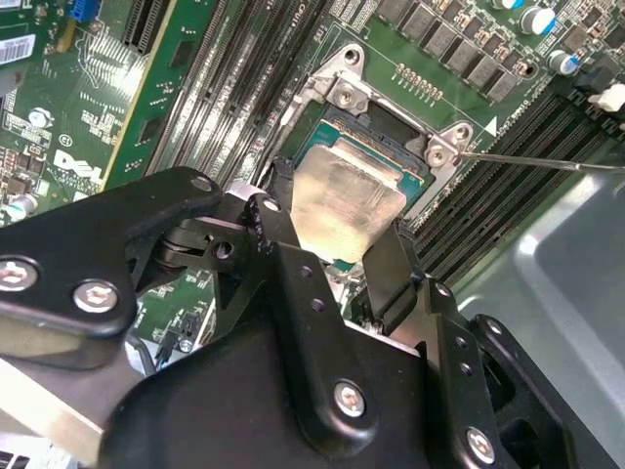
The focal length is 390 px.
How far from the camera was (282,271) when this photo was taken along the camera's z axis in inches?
3.28

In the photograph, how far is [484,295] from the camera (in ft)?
0.646

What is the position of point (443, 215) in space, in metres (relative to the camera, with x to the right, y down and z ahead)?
(0.062, -0.008, 0.180)

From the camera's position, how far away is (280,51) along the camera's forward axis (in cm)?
14.0

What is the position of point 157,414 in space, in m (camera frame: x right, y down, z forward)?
(-0.021, 0.025, 0.053)

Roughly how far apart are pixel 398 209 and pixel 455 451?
9.4 cm

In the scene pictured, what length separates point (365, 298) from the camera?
20.8 cm

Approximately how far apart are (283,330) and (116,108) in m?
0.125

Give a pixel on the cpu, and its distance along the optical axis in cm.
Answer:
[347, 200], 14.3 cm

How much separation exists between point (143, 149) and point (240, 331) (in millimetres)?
99

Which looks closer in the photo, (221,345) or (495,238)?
(221,345)

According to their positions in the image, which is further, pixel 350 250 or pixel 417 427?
pixel 350 250

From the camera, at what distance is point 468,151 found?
164 mm

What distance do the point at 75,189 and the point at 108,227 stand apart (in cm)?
11.7

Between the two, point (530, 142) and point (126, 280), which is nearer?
point (126, 280)

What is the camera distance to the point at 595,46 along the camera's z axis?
142 mm

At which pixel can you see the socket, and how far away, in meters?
(386, 132), 0.158 meters

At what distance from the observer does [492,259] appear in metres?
0.197

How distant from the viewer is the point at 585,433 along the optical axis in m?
0.087
